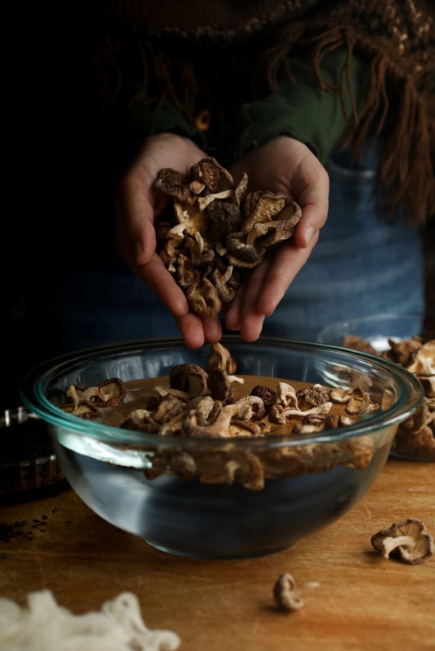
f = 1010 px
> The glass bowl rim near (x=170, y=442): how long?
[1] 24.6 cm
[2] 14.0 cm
[1] 24.6 cm
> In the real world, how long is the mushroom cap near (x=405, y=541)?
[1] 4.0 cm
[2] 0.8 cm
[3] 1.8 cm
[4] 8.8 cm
[1] 4.0 cm
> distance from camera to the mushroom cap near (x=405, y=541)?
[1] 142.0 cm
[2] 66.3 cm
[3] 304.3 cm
[2] 66.3 cm
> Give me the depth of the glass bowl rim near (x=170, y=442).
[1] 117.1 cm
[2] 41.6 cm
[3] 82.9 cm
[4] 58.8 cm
[4] 58.8 cm
